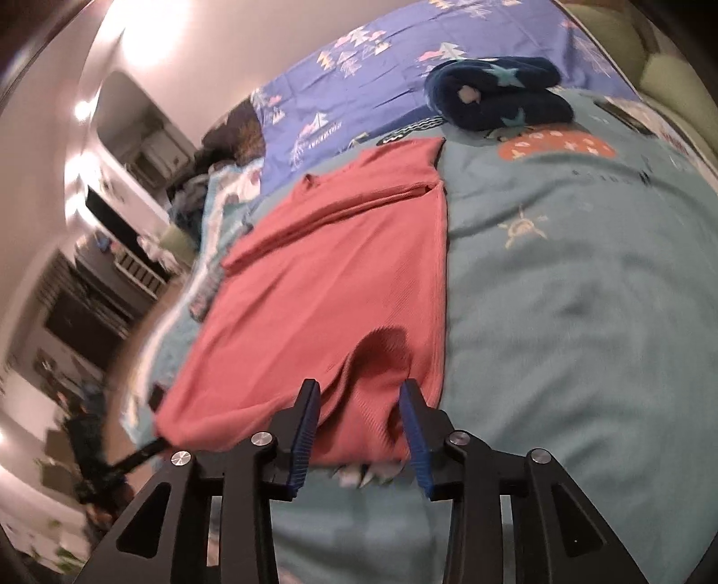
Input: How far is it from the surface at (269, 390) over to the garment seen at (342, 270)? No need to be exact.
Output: Roughly 12 cm
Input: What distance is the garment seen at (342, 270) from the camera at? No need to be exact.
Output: Roughly 24 cm
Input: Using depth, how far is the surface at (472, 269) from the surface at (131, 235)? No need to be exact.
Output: Roughly 423 cm
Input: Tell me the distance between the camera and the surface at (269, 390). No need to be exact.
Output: Roughly 21 cm
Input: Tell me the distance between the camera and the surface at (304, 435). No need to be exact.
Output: Roughly 8 cm
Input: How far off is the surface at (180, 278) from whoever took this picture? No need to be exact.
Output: Roughly 316 cm
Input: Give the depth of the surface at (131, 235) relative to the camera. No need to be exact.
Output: Roughly 270 cm
